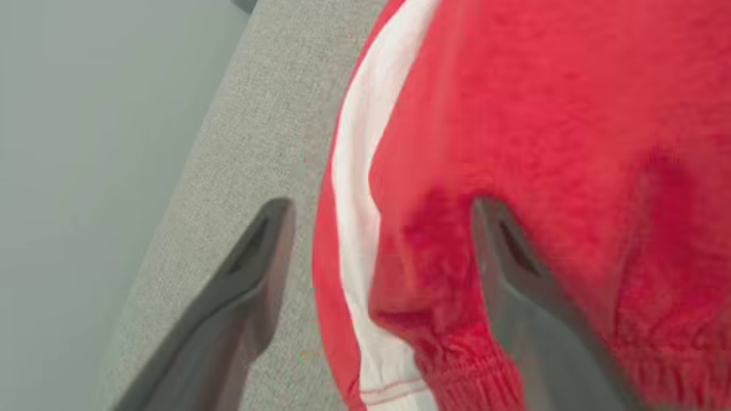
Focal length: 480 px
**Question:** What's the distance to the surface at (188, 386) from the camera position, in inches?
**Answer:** 2.6 in

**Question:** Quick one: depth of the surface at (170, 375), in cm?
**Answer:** 6.7 cm

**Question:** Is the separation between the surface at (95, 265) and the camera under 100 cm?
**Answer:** yes

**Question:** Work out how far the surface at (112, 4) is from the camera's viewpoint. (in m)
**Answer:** 0.519 m

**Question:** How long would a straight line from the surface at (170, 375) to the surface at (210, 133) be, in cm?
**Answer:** 28.6 cm

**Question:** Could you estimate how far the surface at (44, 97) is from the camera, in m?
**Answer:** 0.505 m

